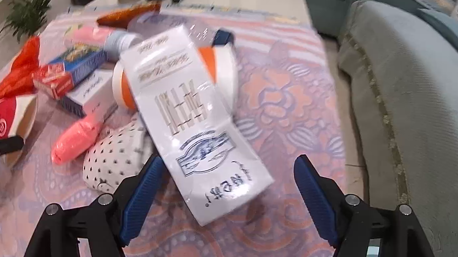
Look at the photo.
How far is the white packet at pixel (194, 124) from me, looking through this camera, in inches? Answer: 5.0 in.
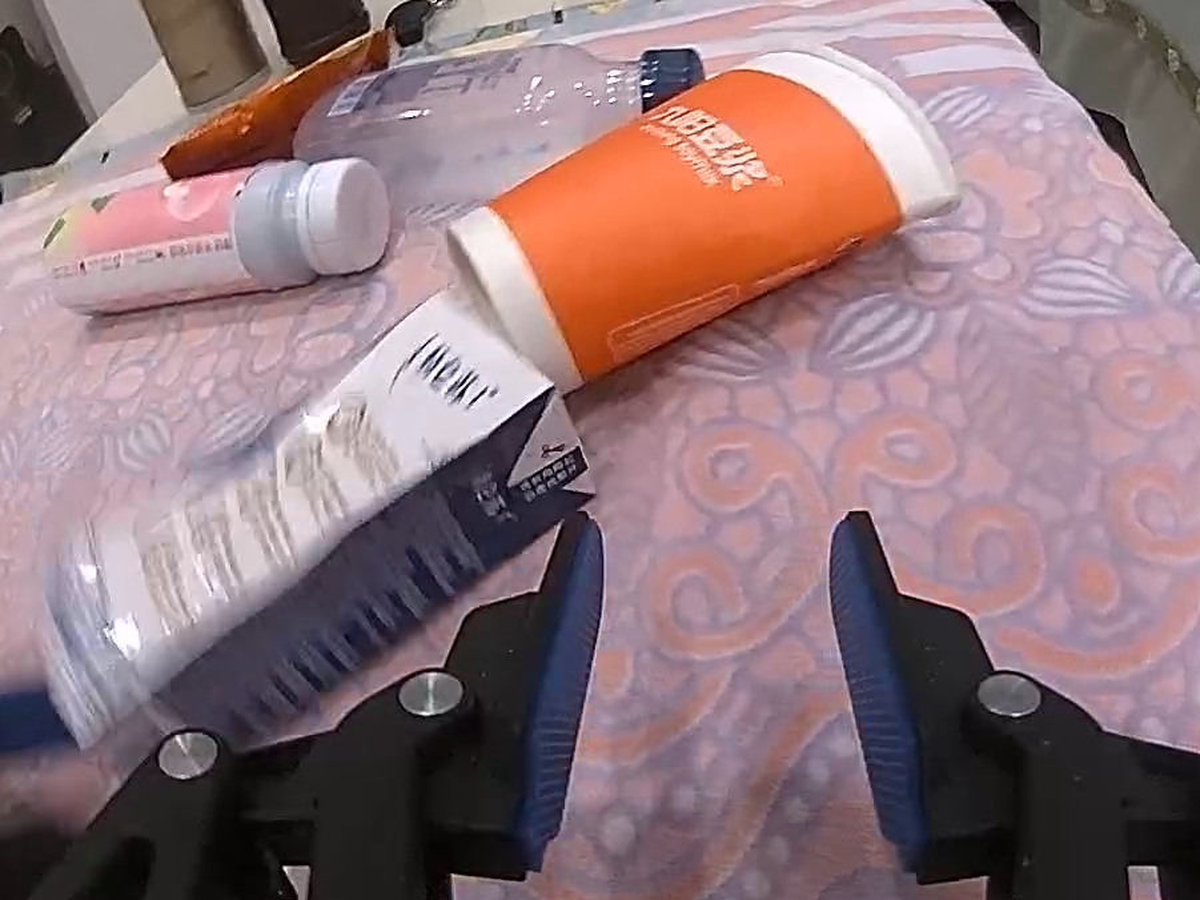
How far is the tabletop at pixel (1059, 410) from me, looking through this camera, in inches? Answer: 7.1 in.
